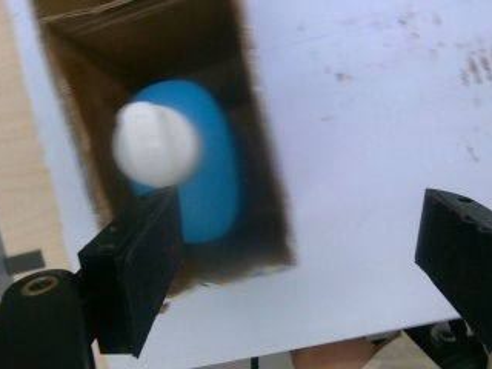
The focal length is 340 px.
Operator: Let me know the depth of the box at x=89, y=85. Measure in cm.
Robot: 18.7 centimeters
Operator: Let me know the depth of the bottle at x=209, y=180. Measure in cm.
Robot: 15.4 centimeters
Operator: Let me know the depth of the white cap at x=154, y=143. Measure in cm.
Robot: 12.8 centimeters
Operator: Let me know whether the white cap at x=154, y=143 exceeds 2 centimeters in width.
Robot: yes
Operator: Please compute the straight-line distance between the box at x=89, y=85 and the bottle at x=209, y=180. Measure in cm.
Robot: 9.7 centimeters
